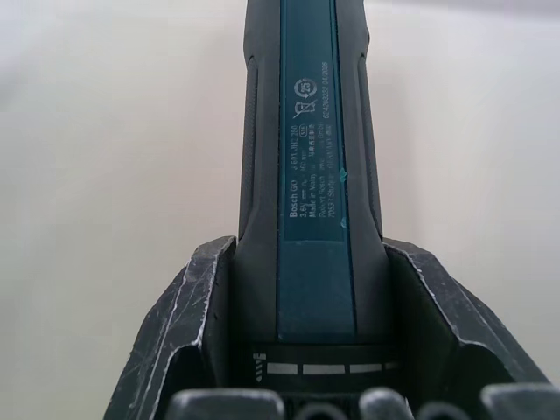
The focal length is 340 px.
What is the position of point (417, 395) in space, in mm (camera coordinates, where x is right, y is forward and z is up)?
(26, 67, -36)

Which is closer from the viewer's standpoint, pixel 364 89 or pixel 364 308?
pixel 364 308

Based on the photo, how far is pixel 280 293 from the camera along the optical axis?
0.072 metres

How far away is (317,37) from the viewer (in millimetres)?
93

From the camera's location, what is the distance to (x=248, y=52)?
0.101 m

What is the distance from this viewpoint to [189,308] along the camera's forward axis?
0.062 meters

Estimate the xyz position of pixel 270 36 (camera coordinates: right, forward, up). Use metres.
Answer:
(-0.003, 0.095, 0.049)

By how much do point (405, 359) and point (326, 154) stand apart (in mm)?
48

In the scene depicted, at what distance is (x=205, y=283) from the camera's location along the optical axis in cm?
6.7

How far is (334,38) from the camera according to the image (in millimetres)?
94

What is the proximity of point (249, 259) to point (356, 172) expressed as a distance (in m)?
0.032

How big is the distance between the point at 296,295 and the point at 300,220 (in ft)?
0.053

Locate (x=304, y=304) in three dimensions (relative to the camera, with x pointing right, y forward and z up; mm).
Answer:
(4, 70, -19)

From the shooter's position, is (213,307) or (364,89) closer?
(213,307)

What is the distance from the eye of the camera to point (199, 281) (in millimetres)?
67

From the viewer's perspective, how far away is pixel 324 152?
0.267ft

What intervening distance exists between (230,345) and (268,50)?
7.6cm

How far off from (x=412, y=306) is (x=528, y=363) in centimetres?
2.0

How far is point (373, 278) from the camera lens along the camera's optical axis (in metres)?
0.074

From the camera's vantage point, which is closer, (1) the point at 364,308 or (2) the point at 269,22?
(1) the point at 364,308
